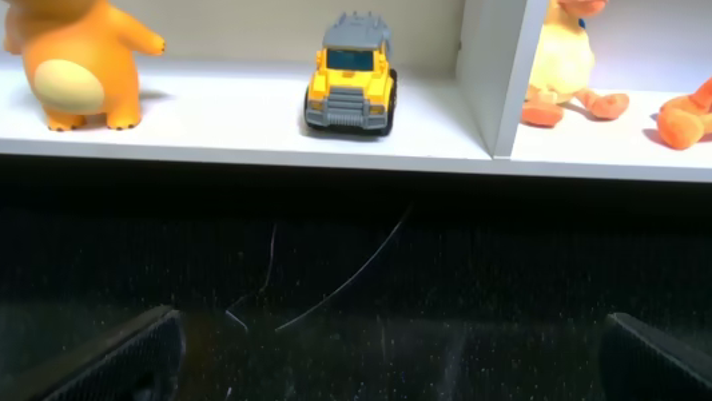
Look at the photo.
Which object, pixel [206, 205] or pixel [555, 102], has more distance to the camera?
pixel [206, 205]
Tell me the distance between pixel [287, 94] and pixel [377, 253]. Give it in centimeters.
15.8 centimeters
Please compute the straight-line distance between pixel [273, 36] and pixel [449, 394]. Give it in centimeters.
37.2 centimeters
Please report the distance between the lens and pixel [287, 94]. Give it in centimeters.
38.0 centimeters
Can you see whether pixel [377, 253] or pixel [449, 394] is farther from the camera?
pixel [377, 253]
